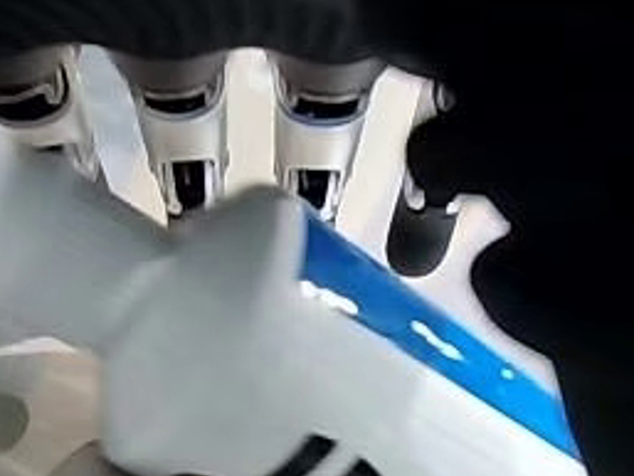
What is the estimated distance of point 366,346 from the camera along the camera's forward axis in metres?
0.116

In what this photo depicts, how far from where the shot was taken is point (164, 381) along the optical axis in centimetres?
11.6

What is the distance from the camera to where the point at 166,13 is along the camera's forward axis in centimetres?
8.5

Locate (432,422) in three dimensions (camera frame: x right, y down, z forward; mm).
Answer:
(18, 29, 117)

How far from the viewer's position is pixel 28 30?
92 millimetres

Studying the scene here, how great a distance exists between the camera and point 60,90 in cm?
12.7

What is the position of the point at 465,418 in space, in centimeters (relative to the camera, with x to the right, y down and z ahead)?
(2.3, 2.8, 11.8)

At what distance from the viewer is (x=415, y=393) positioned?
0.118 metres

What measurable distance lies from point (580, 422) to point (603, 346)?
12mm

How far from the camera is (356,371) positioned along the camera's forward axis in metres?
0.115

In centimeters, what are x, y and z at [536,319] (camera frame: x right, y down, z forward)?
(1.8, 0.7, 6.6)

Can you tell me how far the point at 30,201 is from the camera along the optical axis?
125 mm

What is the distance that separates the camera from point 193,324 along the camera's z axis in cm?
11.6
